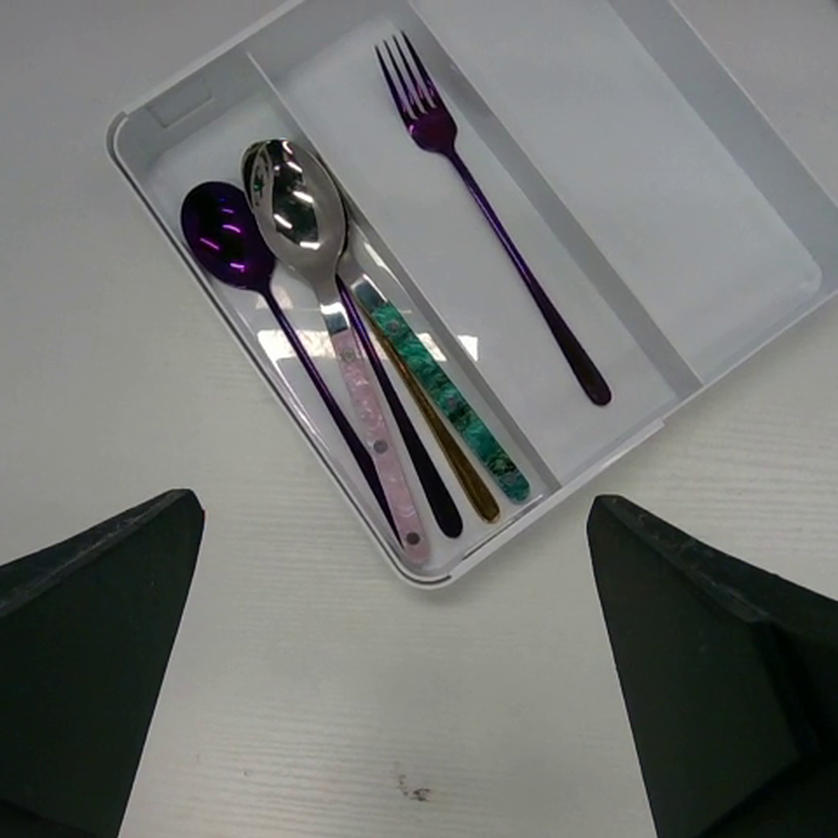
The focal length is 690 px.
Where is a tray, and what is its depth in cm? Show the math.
Position in the image: (676, 231)
Opposite edges: (258, 367), (707, 52)
Apparent size = √((707 - 258)² + (367 - 52)²) = 548 px
Actual size ≈ 27.2 cm
Distance = focal length · actual size / apparent size = 690 · 27.2 / 548 = 34.2 cm
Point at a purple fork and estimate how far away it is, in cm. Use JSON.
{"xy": [432, 126], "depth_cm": 35.0}
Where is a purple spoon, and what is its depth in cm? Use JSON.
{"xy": [226, 243], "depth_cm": 32.9}
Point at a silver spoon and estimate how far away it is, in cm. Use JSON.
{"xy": [292, 191], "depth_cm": 32.1}
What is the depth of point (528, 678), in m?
0.328
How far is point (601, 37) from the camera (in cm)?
36.1
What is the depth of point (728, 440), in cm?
33.9
